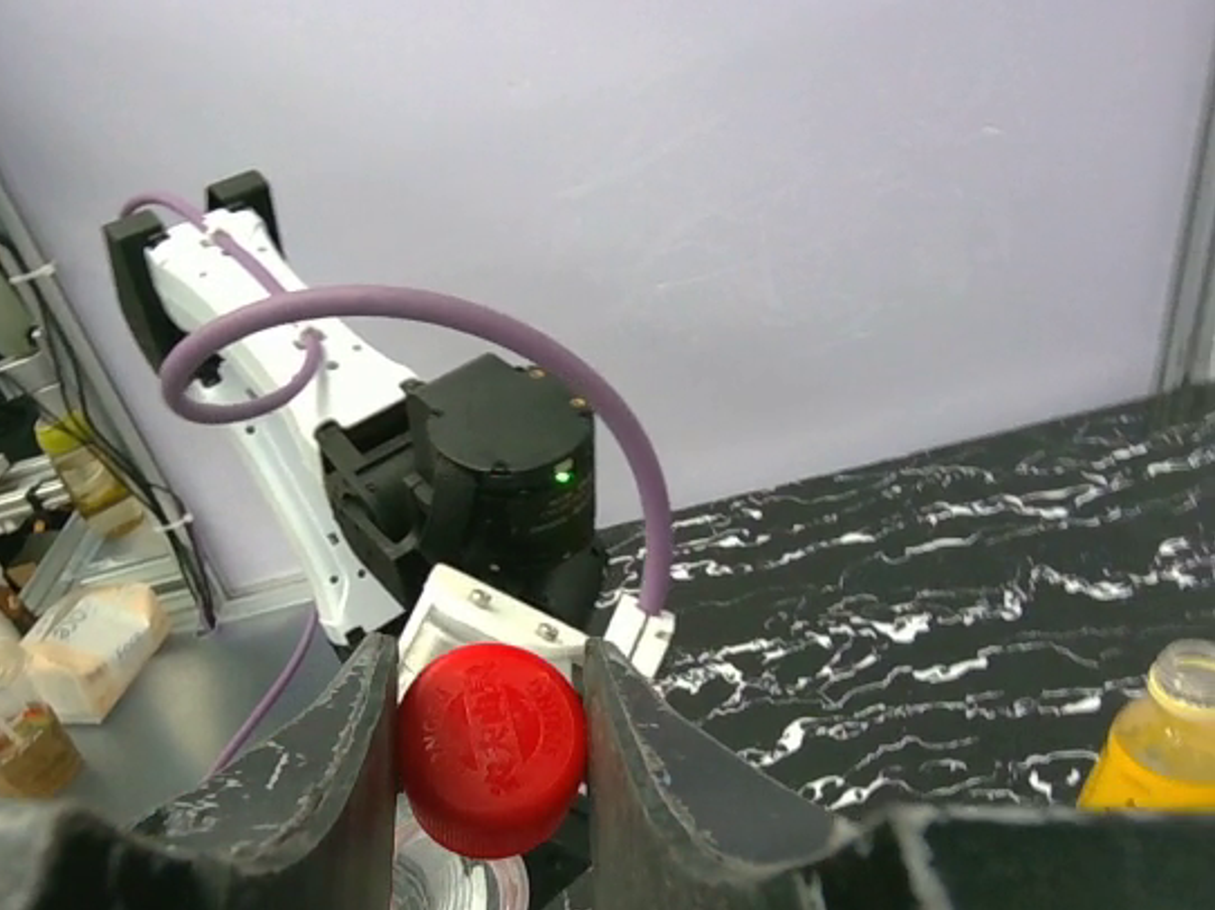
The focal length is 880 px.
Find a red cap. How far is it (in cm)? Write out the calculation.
Location: (489, 718)
Opposite edges: (492, 644), (492, 857)
Size in the image = 857 − 644 = 213 px
Real size ≈ 3.2 cm
Depth = focal length × real size / size in the image = 880 × 3.2 / 213 = 13.2 cm
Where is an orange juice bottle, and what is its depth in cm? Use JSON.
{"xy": [1157, 763], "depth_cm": 34.3}
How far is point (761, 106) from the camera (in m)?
0.731
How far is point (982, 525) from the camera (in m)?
0.752
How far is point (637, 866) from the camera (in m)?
0.091
